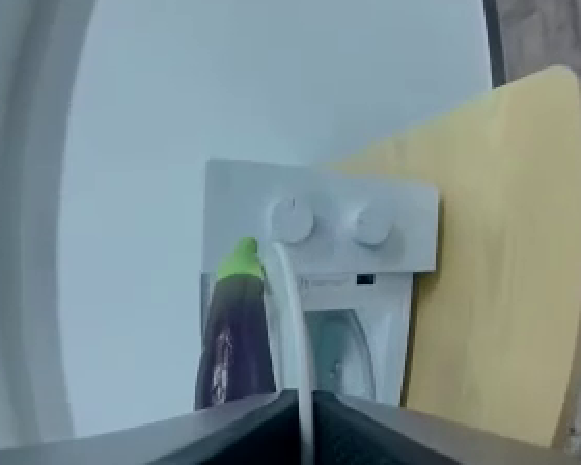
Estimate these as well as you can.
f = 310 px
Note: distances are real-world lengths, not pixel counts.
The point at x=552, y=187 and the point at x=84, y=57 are 35.1 inches apart.
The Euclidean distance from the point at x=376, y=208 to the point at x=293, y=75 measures 23.4 inches.
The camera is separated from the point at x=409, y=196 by 12.4 inches.
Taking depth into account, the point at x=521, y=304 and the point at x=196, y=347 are 26.5 inches apart.
